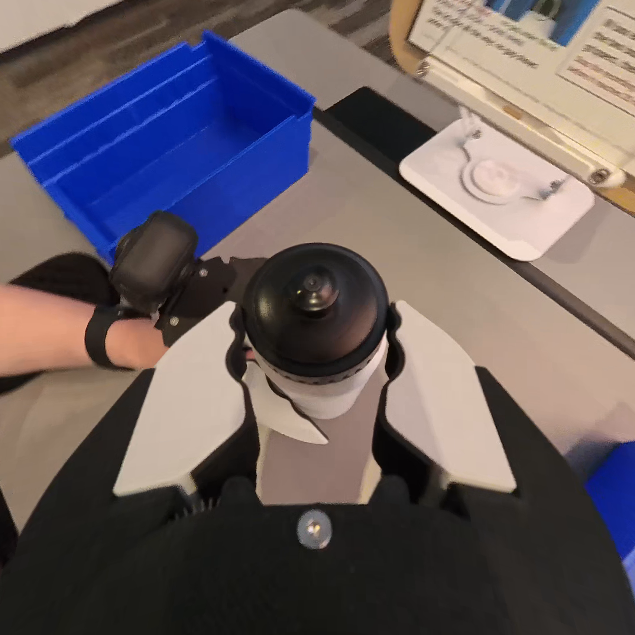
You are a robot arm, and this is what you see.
For this image, determine the depth of pixel (180, 496). Use mm. Tell me briefly. Answer: About 61 mm from the camera.
In this picture, how far from the camera is pixel (361, 98)? Use mm. Tell me briefly. Answer: 497 mm, roughly.
Please compute the straight-line distance between pixel (287, 231) and pixel (372, 381). Use mm. Tell me briefly. Answer: Around 225 mm.
